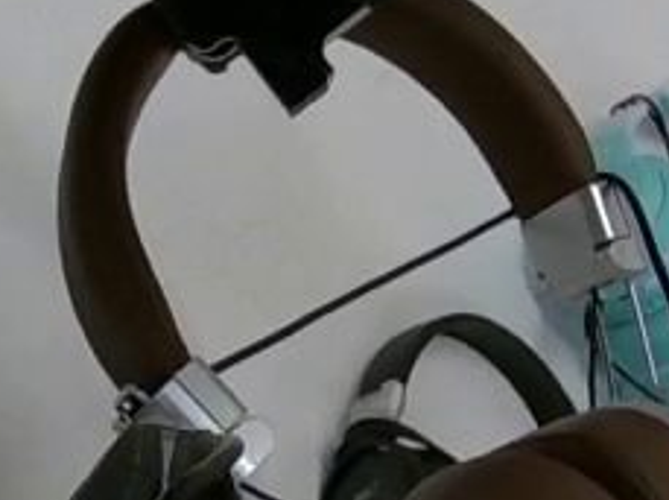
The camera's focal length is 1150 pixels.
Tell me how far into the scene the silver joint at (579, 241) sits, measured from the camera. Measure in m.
0.310 m
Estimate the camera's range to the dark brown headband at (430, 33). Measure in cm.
29.7 cm
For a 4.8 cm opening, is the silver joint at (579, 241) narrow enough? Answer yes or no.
yes
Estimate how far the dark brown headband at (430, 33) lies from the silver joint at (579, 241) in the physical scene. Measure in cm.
6.9 cm
